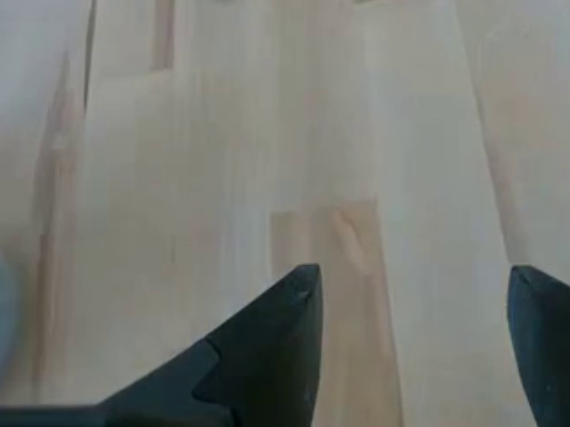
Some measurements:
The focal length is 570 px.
Input: What depth does the camera see the spot at pixel (396, 22) at in centimetres? Tell me briefly.
Output: Roughly 23.9 centimeters from the viewpoint.
Input: i need the depth for the spot at pixel (479, 53)
[centimetres] Tell me briefly.
Output: Roughly 22.1 centimeters from the viewpoint.
Input: how far the spot at pixel (101, 314) from the spot at pixel (480, 189)
[centimetres] Tell me briefly.
Output: ~15.6 centimeters
Input: Depth order question: does the spot at pixel (505, 244) come after the spot at pixel (101, 314) going away from the camera? True or false?
Output: false
Input: Do you think the spot at pixel (76, 124) or the spot at pixel (480, 189) is closer to the camera? Answer in a sentence.
Output: The spot at pixel (480, 189) is nearer the lens.
